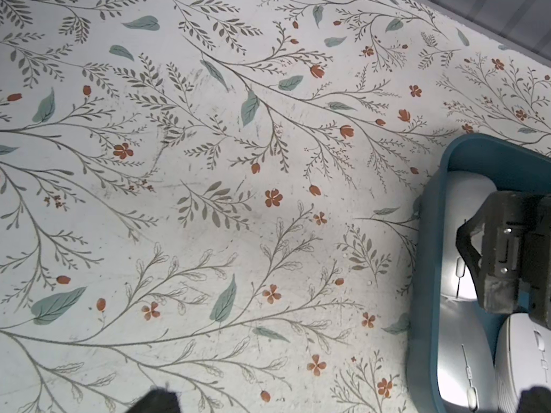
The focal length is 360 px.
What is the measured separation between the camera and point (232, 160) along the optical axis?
0.334 m

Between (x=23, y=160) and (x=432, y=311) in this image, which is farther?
(x=23, y=160)

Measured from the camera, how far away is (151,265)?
29.6 cm

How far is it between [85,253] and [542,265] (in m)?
0.304

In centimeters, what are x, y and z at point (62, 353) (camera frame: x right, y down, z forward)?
(-13.6, 9.1, 27.1)

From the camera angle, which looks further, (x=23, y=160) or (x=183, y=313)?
(x=23, y=160)

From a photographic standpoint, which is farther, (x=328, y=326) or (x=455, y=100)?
(x=455, y=100)

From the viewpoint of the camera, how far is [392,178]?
345 mm

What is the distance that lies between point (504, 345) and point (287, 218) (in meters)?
0.211

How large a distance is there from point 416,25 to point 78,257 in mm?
428

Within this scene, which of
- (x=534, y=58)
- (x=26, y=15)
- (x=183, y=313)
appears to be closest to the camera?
(x=183, y=313)

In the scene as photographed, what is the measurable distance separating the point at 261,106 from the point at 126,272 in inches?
7.05

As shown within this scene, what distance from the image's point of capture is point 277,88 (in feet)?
1.209

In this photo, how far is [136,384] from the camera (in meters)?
0.267

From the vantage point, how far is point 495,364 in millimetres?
275

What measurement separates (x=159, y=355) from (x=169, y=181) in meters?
0.127

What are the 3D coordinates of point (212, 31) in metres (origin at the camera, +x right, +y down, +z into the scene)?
(-0.060, -0.168, 0.385)

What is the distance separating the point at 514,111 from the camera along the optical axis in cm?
40.0

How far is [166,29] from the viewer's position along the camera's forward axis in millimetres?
379

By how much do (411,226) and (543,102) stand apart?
27.5 cm

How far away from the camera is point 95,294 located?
28.6 cm

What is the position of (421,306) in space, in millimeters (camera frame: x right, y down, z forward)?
(117, 75, 271)

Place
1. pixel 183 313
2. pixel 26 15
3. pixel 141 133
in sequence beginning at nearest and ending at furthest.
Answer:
pixel 183 313 < pixel 141 133 < pixel 26 15
